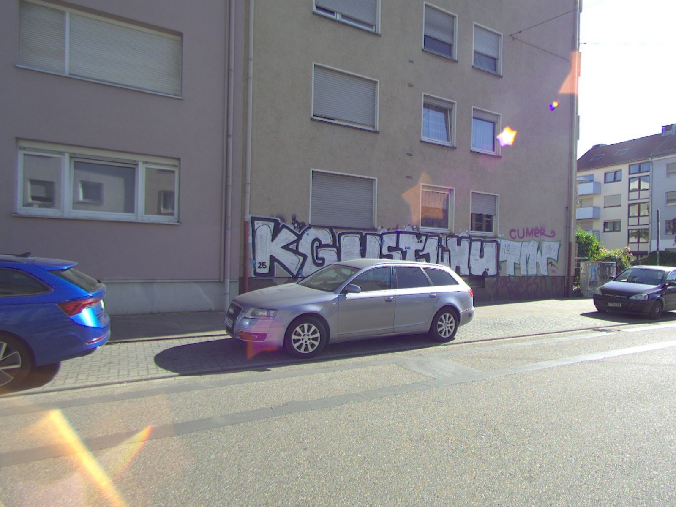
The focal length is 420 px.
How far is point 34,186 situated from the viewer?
40.4 feet

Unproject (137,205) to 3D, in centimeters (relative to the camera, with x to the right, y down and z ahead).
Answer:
(-444, -103, 958)

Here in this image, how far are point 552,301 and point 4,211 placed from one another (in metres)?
14.8

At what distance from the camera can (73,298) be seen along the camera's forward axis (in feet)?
17.4

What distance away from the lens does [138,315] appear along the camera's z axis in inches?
359

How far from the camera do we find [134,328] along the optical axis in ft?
25.5

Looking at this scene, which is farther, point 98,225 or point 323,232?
point 323,232

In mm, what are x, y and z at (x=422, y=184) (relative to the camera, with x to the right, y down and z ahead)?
(2693, -2108, 13075)

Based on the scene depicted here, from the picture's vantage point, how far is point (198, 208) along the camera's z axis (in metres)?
9.93

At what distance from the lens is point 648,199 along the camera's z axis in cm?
4220

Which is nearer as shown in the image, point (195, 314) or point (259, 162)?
point (195, 314)

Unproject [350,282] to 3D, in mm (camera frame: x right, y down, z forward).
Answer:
(217, 458, 6866)

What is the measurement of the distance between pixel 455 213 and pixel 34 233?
11047 mm

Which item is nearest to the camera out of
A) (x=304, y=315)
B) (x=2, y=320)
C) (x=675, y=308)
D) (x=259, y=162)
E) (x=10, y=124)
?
(x=2, y=320)

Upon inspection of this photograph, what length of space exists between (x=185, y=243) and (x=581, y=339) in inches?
340

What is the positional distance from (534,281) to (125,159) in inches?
548

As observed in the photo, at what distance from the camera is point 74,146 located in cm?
901

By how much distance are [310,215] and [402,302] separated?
4842mm

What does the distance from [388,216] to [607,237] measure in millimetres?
44900

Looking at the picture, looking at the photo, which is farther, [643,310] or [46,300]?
[643,310]

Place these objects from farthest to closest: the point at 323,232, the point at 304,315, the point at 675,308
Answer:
the point at 675,308
the point at 323,232
the point at 304,315

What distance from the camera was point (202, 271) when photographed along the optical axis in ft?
32.7

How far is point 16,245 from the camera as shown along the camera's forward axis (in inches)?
333
